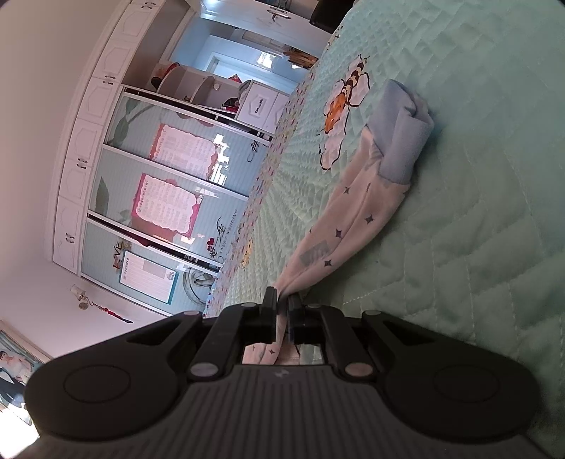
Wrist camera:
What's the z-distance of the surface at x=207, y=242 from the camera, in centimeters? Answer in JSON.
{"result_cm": 237.5}
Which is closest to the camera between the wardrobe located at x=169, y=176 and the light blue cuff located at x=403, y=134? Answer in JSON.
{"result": "light blue cuff"}
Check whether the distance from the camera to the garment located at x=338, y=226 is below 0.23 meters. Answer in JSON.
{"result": true}
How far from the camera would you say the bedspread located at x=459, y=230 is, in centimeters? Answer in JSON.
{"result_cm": 8.5}
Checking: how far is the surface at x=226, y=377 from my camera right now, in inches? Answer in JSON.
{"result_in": 2.2}
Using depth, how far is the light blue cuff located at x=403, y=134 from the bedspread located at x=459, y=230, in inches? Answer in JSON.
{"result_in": 1.9}
